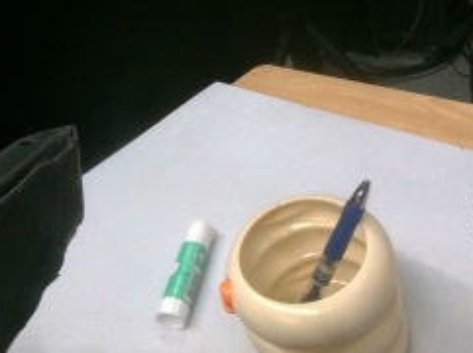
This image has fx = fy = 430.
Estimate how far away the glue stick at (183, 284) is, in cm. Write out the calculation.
Actual size ≈ 9.5 cm
Endpoints: (168, 327), (205, 224)
Size in the image = √((205 - 168)² + (327 - 224)²) = 109 px
Depth = focal length × actual size / size in the image = 430 × 9.5 / 109 = 37.5 cm
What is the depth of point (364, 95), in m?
0.577
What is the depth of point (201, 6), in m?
1.386
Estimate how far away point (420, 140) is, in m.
0.441
